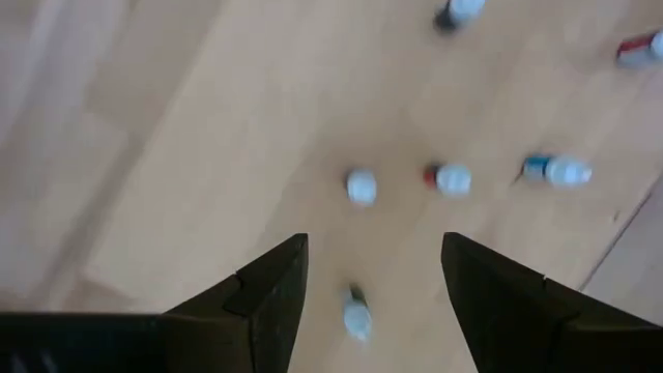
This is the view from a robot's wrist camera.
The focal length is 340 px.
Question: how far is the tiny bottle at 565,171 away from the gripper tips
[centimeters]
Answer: I estimate 17.6 cm.

